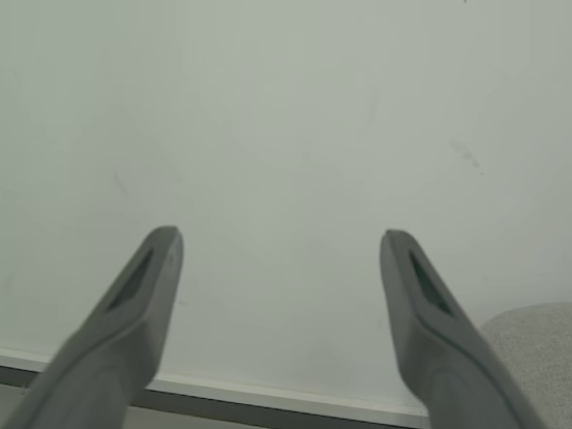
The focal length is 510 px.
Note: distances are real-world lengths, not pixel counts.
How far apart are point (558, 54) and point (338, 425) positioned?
1.820ft

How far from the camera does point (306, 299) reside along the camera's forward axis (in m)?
0.66

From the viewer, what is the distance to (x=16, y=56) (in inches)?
24.31

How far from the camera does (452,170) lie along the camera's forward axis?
56.2 cm

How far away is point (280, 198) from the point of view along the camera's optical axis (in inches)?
24.31

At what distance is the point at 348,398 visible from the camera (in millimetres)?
712

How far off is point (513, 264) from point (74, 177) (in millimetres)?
562

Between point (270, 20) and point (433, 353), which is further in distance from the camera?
point (270, 20)

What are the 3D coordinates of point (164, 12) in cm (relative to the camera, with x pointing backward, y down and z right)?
(-56.1, -22.6, -13.8)

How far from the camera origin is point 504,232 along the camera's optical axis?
57.6 centimetres

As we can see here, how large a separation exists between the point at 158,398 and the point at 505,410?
78.0 centimetres

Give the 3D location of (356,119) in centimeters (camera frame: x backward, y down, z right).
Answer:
(-56.3, -10.6, 7.6)

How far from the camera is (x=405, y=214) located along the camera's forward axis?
1.945 feet

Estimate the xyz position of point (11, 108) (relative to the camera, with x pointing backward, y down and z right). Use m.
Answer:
(-0.645, -0.138, -0.356)

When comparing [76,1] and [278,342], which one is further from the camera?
[278,342]

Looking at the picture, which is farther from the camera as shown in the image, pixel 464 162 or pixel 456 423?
pixel 464 162

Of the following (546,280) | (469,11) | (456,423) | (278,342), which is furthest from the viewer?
(278,342)

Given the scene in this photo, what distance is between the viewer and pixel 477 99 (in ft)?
1.74

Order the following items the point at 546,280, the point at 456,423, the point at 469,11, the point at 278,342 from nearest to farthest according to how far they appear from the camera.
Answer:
the point at 456,423 → the point at 469,11 → the point at 546,280 → the point at 278,342

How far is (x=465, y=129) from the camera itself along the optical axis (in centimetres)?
54.3

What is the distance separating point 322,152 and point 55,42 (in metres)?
0.35

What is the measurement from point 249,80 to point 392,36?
6.42 inches

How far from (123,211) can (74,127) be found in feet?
0.40
